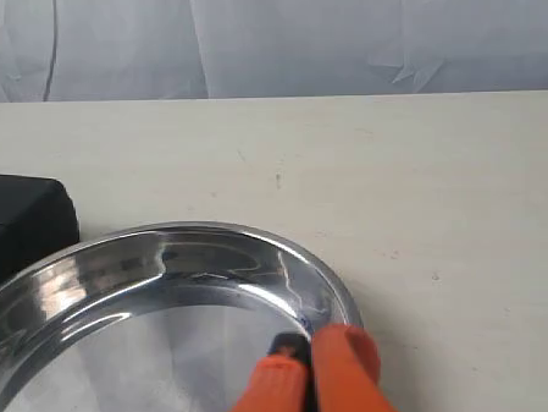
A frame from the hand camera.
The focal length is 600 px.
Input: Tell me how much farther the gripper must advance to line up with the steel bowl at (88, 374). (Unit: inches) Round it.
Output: 8 in
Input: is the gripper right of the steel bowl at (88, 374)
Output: Yes
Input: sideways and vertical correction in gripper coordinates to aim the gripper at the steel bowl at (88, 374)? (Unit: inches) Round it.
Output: Left by 5 in and down by 5 in
